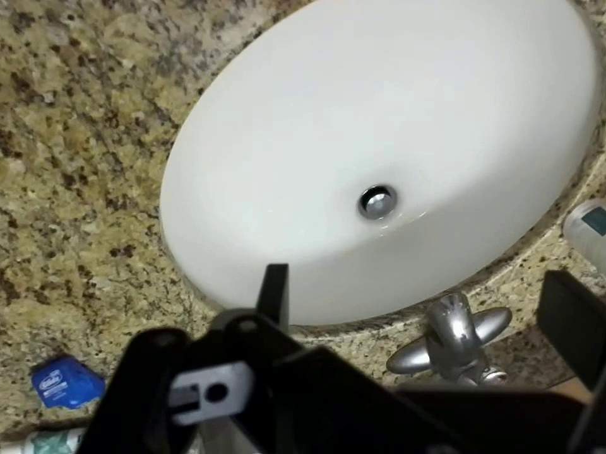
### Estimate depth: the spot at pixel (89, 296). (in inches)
Estimated at 16.4 in.

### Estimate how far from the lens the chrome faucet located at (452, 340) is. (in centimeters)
Somewhere near 50.6 cm.

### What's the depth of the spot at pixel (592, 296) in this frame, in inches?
5.1 in from the camera.

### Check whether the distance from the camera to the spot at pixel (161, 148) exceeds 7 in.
Yes.

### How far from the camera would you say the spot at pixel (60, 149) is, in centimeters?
I'd estimate 34.0 cm.

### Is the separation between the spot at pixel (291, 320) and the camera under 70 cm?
Yes.

